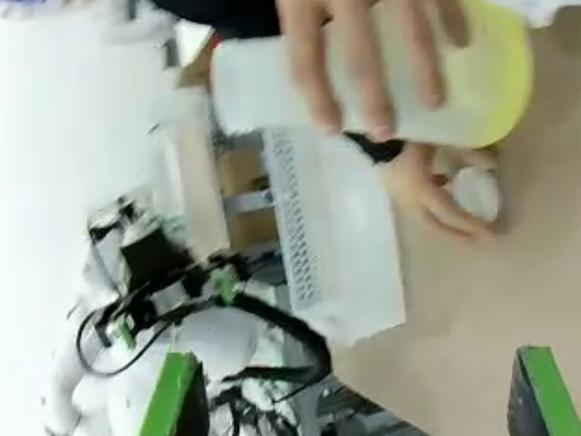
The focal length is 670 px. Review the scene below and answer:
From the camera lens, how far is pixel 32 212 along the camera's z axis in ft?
12.771

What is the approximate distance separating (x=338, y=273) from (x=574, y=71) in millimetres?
527

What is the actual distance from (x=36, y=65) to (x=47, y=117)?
0.334 metres

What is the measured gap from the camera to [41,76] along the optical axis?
12.797 ft

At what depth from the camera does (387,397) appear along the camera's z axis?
86.4 cm

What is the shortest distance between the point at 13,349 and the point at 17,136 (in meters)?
1.297

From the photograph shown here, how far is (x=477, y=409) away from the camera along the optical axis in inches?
25.24

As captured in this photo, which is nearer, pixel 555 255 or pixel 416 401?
pixel 555 255

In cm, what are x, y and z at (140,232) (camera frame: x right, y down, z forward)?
(-15.0, 1.5, 65.9)

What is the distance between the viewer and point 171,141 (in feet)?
7.158

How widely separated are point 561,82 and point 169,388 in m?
0.409

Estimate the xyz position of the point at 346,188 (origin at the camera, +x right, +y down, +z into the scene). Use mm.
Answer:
(61, -32, 730)

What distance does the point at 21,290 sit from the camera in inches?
152.20

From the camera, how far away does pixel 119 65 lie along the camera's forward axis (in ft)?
13.407

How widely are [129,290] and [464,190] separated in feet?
1.088

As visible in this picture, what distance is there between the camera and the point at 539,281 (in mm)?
514

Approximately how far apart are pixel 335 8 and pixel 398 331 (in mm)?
524

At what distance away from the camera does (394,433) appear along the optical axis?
6.788ft

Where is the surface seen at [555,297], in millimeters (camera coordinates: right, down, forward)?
(208, 64, 499)
